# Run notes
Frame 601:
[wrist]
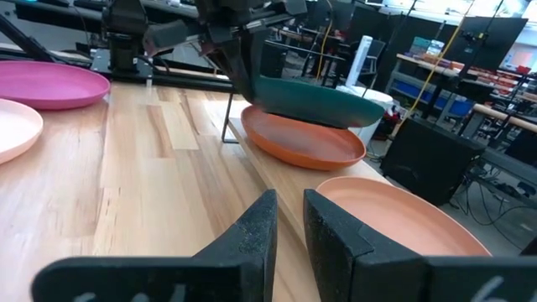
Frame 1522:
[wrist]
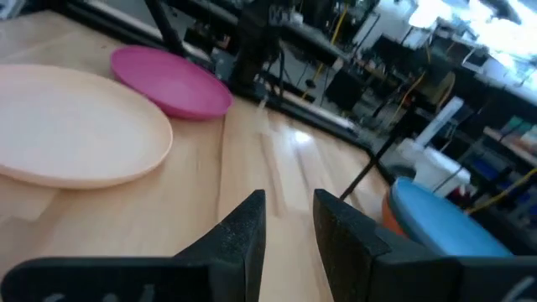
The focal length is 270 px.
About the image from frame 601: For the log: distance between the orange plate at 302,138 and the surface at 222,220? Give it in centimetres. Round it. 20
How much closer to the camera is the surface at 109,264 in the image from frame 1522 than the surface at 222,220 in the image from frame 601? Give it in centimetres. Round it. 28
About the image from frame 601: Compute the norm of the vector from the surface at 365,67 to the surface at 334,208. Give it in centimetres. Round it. 496
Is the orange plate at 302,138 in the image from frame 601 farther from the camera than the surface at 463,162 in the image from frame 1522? no
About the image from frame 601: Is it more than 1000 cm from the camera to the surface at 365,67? no
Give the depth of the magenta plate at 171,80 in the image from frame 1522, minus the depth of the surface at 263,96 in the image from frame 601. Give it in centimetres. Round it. 15
